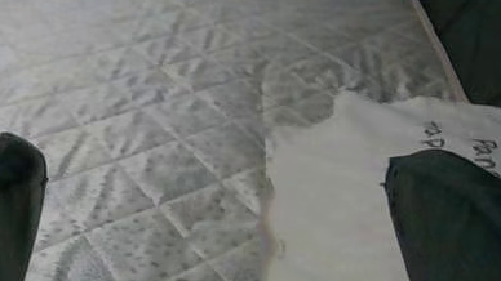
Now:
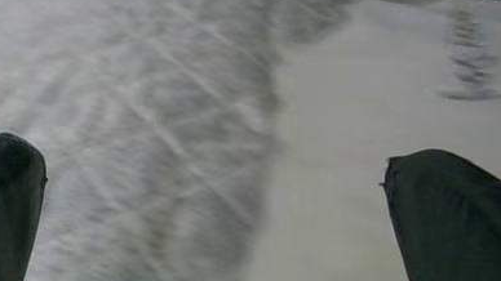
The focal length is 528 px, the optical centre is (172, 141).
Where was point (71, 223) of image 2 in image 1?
out of view
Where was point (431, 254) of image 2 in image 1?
on the gripper
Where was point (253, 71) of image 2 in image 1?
[246, 144]
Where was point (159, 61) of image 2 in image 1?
[159, 132]
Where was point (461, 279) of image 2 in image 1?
on the gripper
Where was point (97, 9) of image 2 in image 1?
[98, 74]
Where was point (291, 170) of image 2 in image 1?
[285, 274]
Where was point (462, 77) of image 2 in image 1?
hidden
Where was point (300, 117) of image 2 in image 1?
[291, 216]
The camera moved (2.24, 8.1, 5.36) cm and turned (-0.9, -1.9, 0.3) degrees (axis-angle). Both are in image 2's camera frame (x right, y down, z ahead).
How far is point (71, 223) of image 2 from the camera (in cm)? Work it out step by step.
Match in image 1: out of view, so can't triangulate
Depth by eye ≈ 46.3 cm
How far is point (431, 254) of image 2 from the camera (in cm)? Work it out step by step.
Match in image 1: it moves with the camera, so can't triangulate
Depth by eye ≈ 8.7 cm
